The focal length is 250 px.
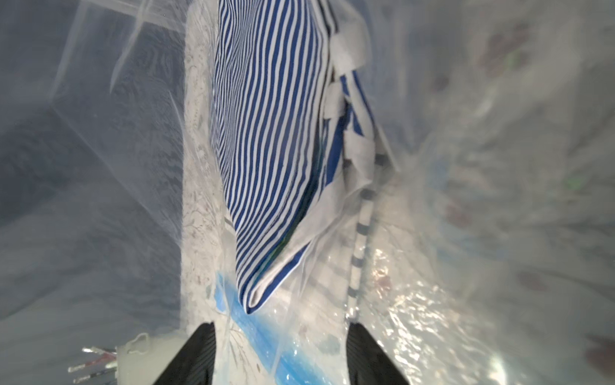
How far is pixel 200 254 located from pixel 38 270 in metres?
0.316

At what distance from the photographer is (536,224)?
0.096m

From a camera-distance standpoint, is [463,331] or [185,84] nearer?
[463,331]

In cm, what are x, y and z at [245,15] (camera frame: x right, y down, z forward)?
(-6.9, -18.2, 27.2)

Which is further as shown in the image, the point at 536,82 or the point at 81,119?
the point at 81,119

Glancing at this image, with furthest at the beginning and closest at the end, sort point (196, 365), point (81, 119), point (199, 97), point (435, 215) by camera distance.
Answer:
point (81, 119)
point (199, 97)
point (435, 215)
point (196, 365)

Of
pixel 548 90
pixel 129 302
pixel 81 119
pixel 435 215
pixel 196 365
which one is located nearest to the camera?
pixel 196 365

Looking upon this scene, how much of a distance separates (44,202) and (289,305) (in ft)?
1.662

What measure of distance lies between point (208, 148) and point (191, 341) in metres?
0.325

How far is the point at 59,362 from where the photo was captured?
1.432ft

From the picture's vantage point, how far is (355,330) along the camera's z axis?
90 mm

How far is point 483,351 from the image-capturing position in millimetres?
107

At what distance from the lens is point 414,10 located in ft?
0.418

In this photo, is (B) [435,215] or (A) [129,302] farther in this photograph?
(A) [129,302]

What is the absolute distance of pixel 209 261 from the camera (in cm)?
36.0

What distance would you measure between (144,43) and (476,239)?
0.634 metres

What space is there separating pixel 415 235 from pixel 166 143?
1.829ft

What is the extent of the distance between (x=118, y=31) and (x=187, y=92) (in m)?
0.184

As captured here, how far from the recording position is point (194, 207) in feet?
1.376

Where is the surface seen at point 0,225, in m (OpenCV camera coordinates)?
(-0.522, 0.053, 0.372)

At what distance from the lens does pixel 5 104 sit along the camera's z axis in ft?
1.200

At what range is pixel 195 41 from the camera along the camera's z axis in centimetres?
41.2

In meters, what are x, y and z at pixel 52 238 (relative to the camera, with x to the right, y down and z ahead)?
(-0.473, 0.080, 0.416)
